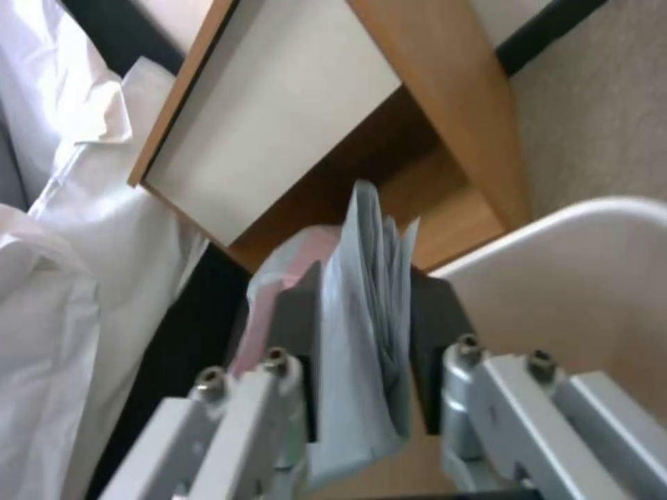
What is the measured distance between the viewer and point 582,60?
1.773ft

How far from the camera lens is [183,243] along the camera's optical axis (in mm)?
586

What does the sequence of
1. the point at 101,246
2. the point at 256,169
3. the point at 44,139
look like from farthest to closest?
the point at 44,139 > the point at 101,246 > the point at 256,169

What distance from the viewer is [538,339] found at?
216 mm

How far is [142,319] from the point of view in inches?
19.90

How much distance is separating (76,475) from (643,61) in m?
0.852

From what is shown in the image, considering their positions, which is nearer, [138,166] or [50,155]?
[138,166]

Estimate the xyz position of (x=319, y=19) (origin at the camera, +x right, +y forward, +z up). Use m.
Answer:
(-0.013, 0.308, 0.159)

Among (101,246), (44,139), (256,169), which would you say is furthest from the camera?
(44,139)

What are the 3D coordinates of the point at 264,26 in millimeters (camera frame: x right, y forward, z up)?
(-66, 319, 160)

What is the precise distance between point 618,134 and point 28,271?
75.1 centimetres

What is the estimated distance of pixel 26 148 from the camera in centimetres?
58.8

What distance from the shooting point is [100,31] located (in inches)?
25.84

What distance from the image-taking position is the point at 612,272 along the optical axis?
0.169 metres

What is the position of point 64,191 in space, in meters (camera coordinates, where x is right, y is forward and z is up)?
(-0.411, 0.511, 0.069)

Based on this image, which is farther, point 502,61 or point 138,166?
point 502,61

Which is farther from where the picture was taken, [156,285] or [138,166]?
[156,285]

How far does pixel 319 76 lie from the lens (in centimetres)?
34.4

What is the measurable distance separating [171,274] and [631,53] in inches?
29.17

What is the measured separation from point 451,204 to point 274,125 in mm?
289

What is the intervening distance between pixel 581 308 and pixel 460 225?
0.310 meters

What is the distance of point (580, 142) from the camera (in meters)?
0.491

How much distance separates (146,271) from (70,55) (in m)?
0.335
